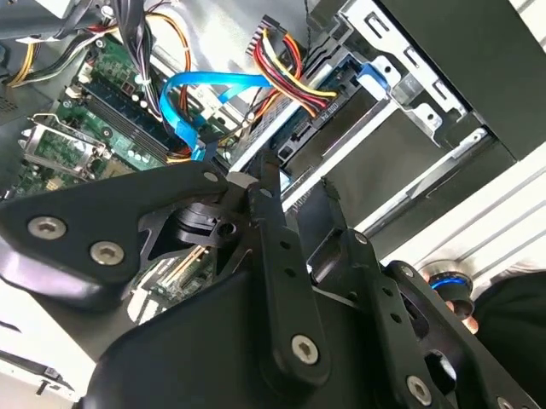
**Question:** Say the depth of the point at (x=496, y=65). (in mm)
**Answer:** 152mm

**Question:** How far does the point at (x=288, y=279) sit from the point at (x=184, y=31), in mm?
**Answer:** 294mm

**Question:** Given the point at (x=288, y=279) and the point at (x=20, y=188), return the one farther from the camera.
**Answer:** The point at (x=20, y=188)

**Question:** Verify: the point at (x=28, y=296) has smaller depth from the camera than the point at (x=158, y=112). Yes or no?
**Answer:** Yes

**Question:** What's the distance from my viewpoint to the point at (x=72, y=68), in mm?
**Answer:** 313mm

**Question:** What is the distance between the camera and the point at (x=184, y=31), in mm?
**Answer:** 303mm

